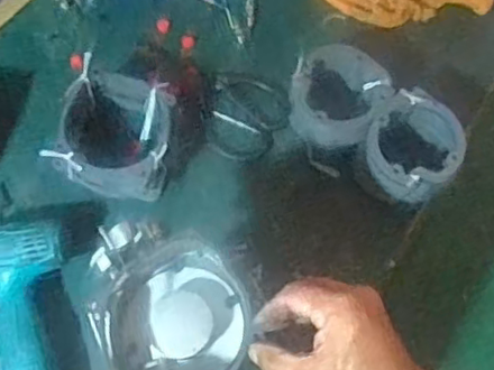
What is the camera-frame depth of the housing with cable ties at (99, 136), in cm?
77.8
